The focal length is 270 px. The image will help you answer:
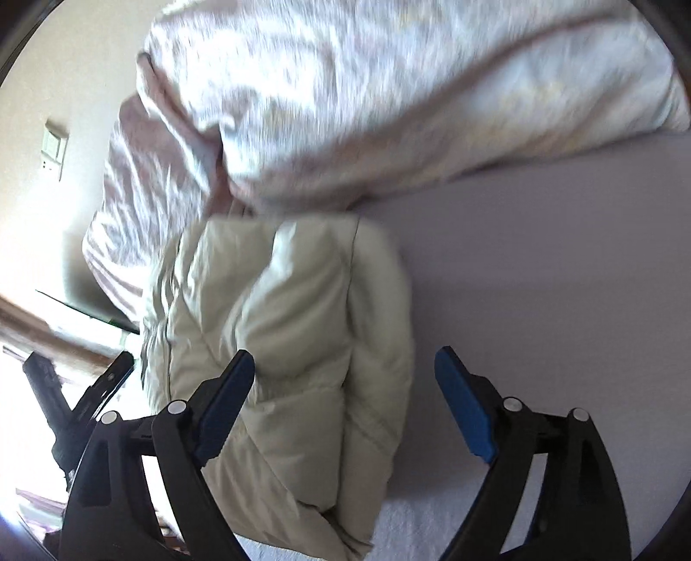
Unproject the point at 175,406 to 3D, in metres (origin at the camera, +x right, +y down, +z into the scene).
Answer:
(-0.054, 0.040, 0.065)

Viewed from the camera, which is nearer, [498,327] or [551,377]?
[551,377]

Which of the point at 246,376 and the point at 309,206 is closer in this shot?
the point at 246,376

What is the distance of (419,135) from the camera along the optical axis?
222 mm

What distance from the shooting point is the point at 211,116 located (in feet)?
0.793

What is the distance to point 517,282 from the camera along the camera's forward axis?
16.3 cm

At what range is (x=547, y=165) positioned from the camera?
170 millimetres

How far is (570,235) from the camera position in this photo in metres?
0.145

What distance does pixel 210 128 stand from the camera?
257 millimetres

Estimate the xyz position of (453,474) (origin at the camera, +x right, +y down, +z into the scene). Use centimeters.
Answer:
(7.4, 13.3, 13.4)

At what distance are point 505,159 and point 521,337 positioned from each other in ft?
0.540

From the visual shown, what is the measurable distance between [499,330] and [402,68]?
0.699 feet

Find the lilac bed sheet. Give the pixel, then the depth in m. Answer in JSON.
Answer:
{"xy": [540, 259], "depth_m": 0.156}

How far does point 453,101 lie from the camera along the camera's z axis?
0.180m

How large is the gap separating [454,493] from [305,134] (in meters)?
0.327

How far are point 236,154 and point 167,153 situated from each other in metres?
0.135

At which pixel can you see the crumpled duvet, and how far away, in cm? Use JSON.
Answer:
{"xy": [389, 86], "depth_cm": 17.5}

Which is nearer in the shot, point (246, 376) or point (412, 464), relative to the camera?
point (246, 376)

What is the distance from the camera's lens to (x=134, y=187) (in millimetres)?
310
